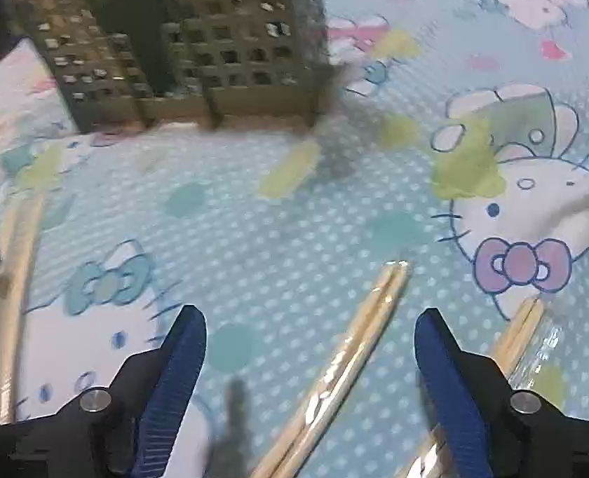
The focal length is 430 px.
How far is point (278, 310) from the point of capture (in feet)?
0.53

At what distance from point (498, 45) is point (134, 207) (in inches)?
9.62

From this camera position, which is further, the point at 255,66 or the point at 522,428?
the point at 255,66

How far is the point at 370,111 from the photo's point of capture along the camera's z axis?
21.5 centimetres

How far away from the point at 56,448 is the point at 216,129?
200 mm

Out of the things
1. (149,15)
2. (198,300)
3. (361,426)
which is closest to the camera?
(361,426)

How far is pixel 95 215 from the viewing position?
213 mm

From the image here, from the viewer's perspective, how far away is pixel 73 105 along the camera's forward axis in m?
0.26

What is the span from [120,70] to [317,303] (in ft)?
0.58

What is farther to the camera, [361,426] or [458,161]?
[458,161]

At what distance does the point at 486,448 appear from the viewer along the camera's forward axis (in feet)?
0.22

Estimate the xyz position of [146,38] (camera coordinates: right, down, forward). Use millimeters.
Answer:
(-82, -108, 207)

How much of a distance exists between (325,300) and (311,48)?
0.13 m

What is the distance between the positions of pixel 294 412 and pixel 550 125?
0.18 metres

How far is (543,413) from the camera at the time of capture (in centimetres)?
7.1

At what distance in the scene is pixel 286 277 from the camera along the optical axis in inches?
6.69

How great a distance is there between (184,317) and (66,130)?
232 mm

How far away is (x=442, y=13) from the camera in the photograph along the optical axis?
278 millimetres

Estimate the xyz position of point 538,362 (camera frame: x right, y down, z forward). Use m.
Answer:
(0.083, 0.044, 0.127)

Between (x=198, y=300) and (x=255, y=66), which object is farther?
(x=255, y=66)

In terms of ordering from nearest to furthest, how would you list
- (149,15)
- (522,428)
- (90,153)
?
(522,428) → (149,15) → (90,153)

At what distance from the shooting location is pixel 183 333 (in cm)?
10.8

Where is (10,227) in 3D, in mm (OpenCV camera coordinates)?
(-175, -4, 224)
